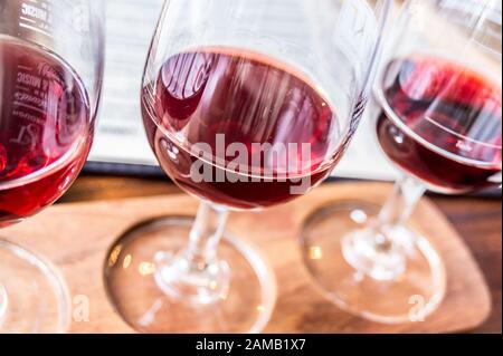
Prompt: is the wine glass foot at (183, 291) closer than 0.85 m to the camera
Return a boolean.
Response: True

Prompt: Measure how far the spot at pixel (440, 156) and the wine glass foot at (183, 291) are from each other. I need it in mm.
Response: Approximately 100 mm.

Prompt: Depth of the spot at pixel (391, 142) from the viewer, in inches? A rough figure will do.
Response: Approximately 16 in.

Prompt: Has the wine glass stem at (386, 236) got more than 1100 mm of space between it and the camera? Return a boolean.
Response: False

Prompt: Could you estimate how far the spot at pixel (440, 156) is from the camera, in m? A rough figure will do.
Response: Approximately 0.40 m.

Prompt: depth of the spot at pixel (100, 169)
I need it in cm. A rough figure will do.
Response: Approximately 44 cm.

